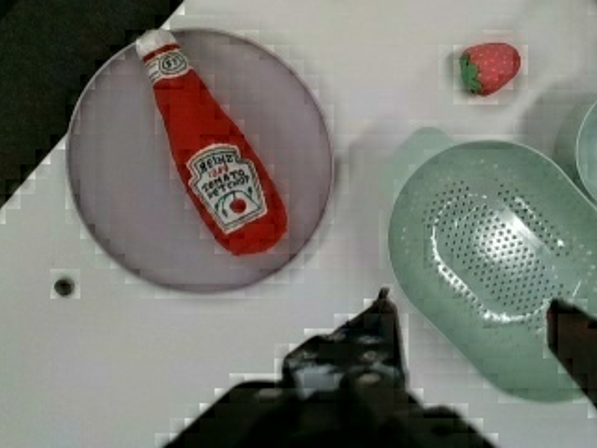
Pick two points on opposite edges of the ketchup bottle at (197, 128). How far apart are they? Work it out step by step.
True span ≈ 22.4 cm
Edge pixels: (145, 34), (264, 249)
Span in the image = √((264 - 145)² + (249 - 34)²) = 246 px
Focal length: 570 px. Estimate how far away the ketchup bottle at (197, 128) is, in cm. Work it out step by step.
Distance from the camera = focal length × true span / span in the image = 570 × 22.4 / 246 = 51.9 cm
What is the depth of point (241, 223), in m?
0.509
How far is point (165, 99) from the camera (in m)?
0.517
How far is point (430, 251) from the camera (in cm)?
54.3
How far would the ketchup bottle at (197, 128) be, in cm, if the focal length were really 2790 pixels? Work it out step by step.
Distance from the camera = focal length × true span / span in the image = 2790 × 22.4 / 246 = 254.0 cm
